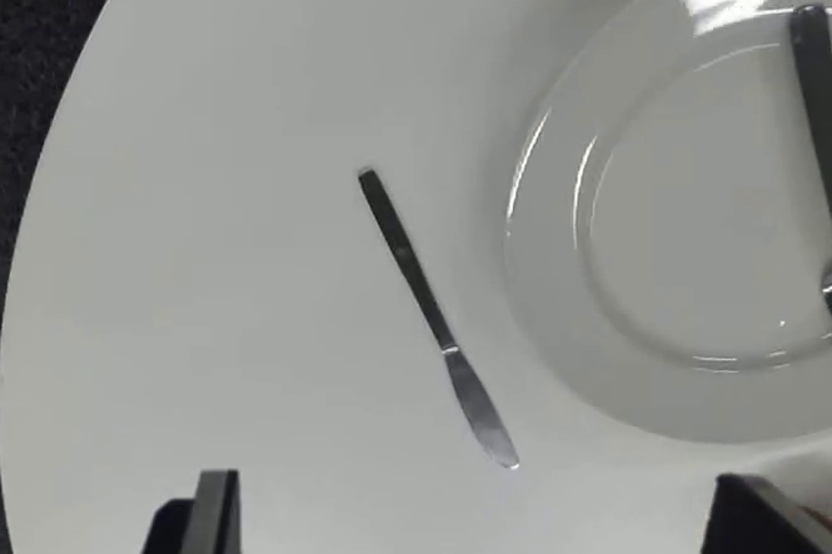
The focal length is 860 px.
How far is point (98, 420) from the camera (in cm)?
55.0
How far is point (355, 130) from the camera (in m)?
0.446
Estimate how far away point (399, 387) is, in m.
0.510
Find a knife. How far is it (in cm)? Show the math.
Pixel: (477, 404)
Edge pixels: (360, 172), (508, 468)
Size in the image = sqrt((508 - 360)^2 + (468 - 172)^2) = 331 px
True size ≈ 19.9 cm
Distance from the camera = focal length * true size / size in the image = 860 * 19.9 / 331 = 51.7 cm
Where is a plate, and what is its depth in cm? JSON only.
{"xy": [671, 241], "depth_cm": 44.5}
